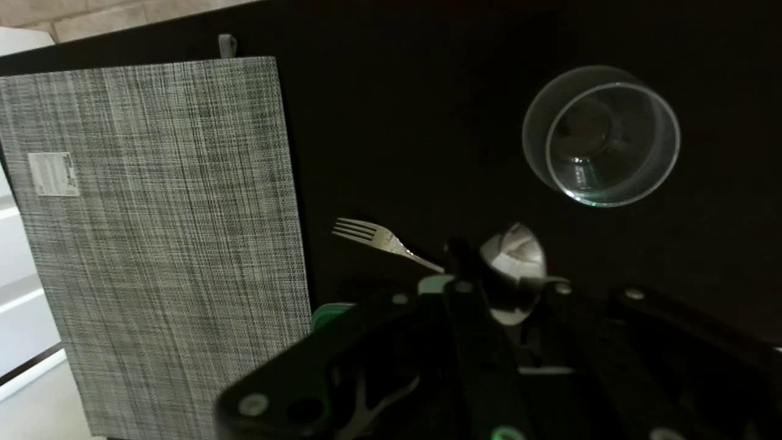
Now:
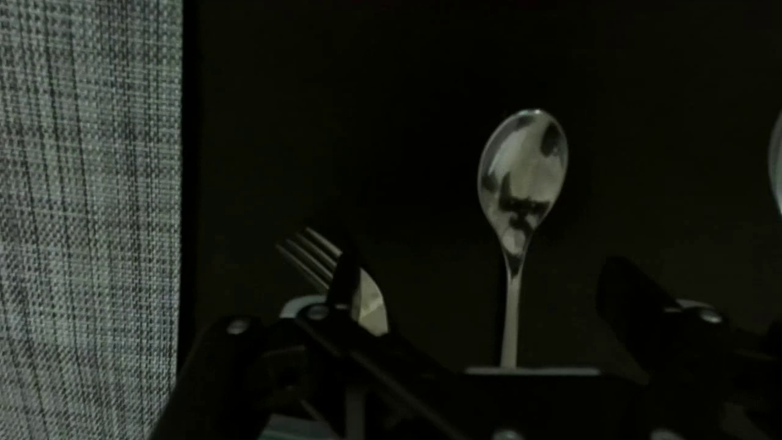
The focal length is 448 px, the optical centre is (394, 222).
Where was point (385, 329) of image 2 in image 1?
[398, 250]
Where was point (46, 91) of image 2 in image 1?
[240, 168]
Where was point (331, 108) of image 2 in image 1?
[353, 151]
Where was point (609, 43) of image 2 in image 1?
[465, 98]
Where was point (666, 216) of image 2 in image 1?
[517, 170]
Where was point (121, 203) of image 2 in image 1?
[273, 210]
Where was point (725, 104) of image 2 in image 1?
[527, 113]
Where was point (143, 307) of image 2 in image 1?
[288, 257]
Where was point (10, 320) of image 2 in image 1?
[235, 272]
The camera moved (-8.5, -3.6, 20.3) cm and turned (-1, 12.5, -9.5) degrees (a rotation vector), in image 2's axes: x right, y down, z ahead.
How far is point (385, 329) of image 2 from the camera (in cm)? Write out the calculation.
In image 1: (398, 250)
Lens distortion: small
With the camera's turn undone = (398, 250) rotated by (1, -12.5, 9.5) degrees = (295, 235)
Parallax in y = 235 - 329 = -94 px
Pixels from centre = 235 - 222 = 13 px
Depth = (focal length × move down - pixels from centre × move ahead) / parallax = (448 × (-3.6) - 13 × 20.3) / (-94) = (-1612.8 - 263.9) / (-94) = -1876.7 / (-94) = 20.0 cm
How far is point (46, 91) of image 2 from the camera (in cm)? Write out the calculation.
In image 1: (240, 168)
Lens distortion: small
With the camera's turn undone = (240, 168) rotated by (1, -12.5, 9.5) degrees = (133, 118)
Parallax in x = 133 - 46 = 87 px
Pixels from centre = 133 - 394 = -261 px
Depth = (focal length × move right - pixels from centre × move ahead) / parallax = (448 × (-8.5) - (-261) × 20.3) / 87 = (-3808 - (-5298.3)) / 87 = 1490.3 / 87 = 17.1 cm
